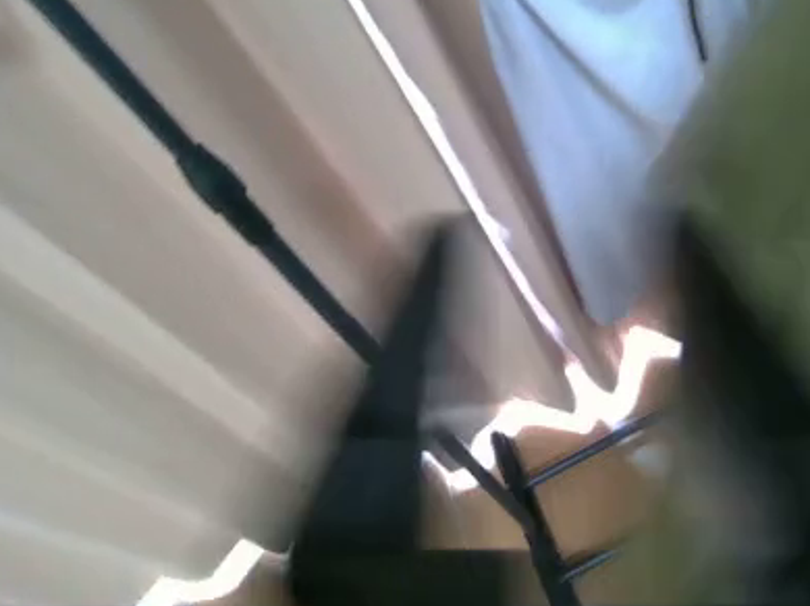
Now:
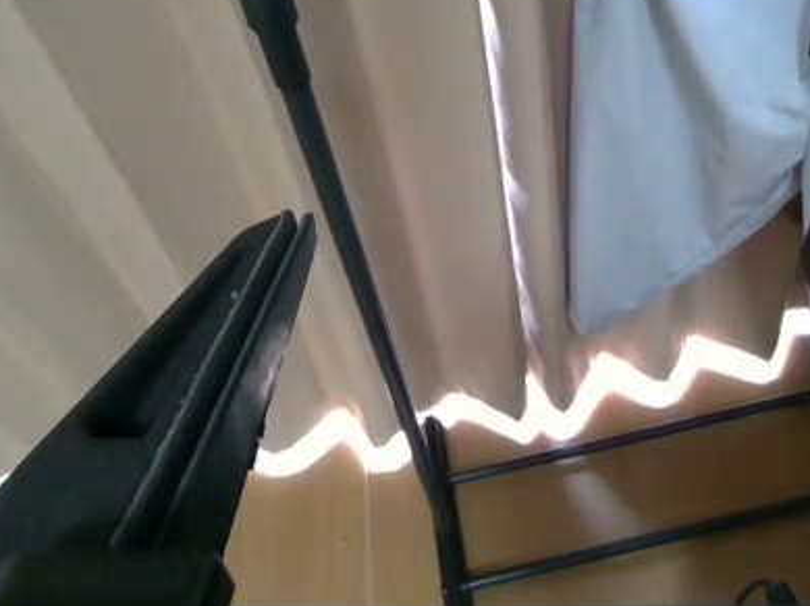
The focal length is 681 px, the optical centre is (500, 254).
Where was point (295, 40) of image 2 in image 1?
[250, 203]
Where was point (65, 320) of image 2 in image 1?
[154, 446]
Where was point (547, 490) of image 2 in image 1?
[618, 469]
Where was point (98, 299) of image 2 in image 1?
[175, 420]
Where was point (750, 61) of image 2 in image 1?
[655, 73]
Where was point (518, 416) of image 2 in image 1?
[571, 409]
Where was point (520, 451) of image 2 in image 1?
[583, 441]
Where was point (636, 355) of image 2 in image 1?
[662, 323]
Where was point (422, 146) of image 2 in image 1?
[402, 214]
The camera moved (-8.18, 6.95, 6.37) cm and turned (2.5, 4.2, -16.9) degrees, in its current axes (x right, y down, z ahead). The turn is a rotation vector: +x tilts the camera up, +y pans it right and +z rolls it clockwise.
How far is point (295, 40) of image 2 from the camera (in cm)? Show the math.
Match in image 1: (250, 203)
Lens distortion: small
Corrected for the turn = (250, 203) rotated by (-2.5, -4.2, 16.9) degrees = (216, 152)
Parallax in y = 152 - 40 = 112 px
Pixels from centre = 152 - 254 = -102 px
Depth = (focal length * move down - pixels from centre * move ahead) / parallax = (681 * 6.95 - (-102) * 6.37) / 112 = (4732.95 - (-649.74)) / 112 = 5382.69 / 112 = 48.1 cm
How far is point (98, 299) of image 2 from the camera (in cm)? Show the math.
Match in image 1: (175, 420)
Lens distortion: small
Corrected for the turn = (175, 420) rotated by (-2.5, -4.2, 16.9) degrees = (68, 344)
Parallax in y = 344 - 299 = 45 px
Pixels from centre = 344 - 254 = 90 px
Depth = (focal length * move down - pixels from centre * move ahead) / parallax = (681 * 6.95 - 90 * 6.37) / 45 = (4732.95 - 573.3) / 45 = 4159.65 / 45 = 92.4 cm
